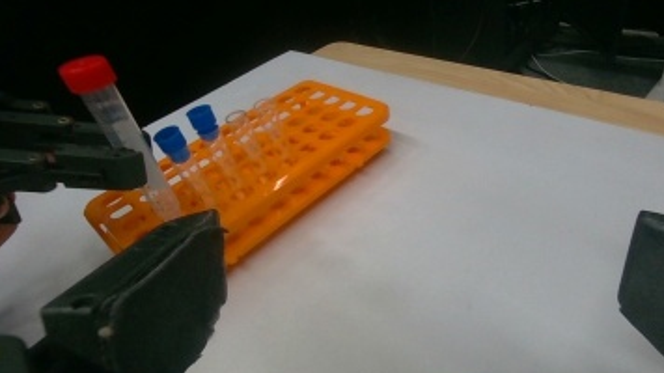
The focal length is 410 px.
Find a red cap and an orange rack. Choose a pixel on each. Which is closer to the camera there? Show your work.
Red cap: pixel (88, 75), depth ≈ 19.2 cm
Orange rack: pixel (332, 120), depth ≈ 36.5 cm
Depths: 19.2 < 36.5
Closer to the camera: red cap
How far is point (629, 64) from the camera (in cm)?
168.7
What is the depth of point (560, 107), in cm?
44.6
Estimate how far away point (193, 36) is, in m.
1.031
